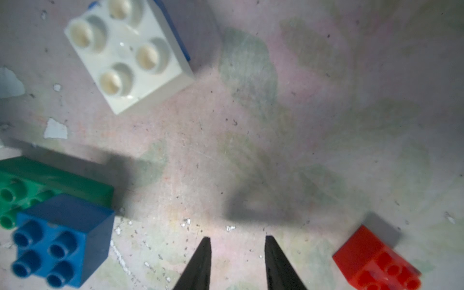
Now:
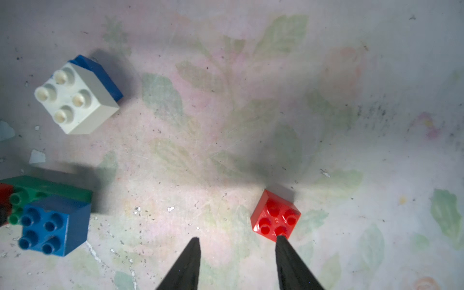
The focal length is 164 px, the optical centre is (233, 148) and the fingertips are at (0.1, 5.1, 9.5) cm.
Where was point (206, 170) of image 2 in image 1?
[289, 188]
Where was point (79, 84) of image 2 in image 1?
[151, 26]
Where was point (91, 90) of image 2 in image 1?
[168, 42]
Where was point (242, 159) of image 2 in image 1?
[343, 181]
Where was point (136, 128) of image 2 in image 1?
[201, 113]
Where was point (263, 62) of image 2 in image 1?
[417, 42]
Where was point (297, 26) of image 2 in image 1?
out of view
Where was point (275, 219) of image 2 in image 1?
[388, 276]
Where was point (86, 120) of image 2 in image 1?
[152, 95]
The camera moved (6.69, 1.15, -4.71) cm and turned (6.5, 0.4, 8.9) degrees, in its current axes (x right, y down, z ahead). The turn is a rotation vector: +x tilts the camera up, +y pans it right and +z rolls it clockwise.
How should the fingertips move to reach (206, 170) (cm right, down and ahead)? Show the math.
Same point in image 1: (289, 188)
Lens distortion: small
Corrected for the turn = (289, 188) rotated by (-6.5, -0.4, -8.9) degrees = (297, 199)
Disparity in x = 297 − 206 = 91 px
Pixels from centre = 297 − 233 = 64 px
Depth = (focal length × move right − pixels from centre × move ahead) / disparity = (164 × 6.69 − 64 × (-4.71)) / 91 = (1097.16 − (-301.44)) / 91 = 1398.6 / 91 = 15.4 cm
Right of the camera ≈ -2.5 cm
Down from the camera ≈ 1.9 cm
Offset = (right, down, depth) − fingertips = (-2.5, 1.9, 15.4) − (0.1, 5.1, 9.5) = (-2.6, -3.2, 5.9) cm
Between the fingers? no
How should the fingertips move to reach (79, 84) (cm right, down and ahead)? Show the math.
Same point in image 1: (151, 26)
Lens distortion: small
Corrected for the turn = (151, 26) rotated by (-6.5, -0.4, -8.9) degrees = (140, 65)
Disparity in x = 140 − 79 = 61 px
Pixels from centre = 140 − 233 = -93 px
Depth = (focal length × move right − pixels from centre × move ahead) / disparity = (164 × 6.69 − (-93) × (-4.71)) / 61 = (1097.16 − 438.03) / 61 = 659.13 / 61 = 10.8 cm
Right of the camera ≈ -10.2 cm
Down from the camera ≈ -4.0 cm
Offset = (right, down, depth) − fingertips = (-10.2, -4.0, 10.8) − (0.1, 5.1, 9.5) = (-10.3, -9.1, 1.3) cm
Between the fingers? no
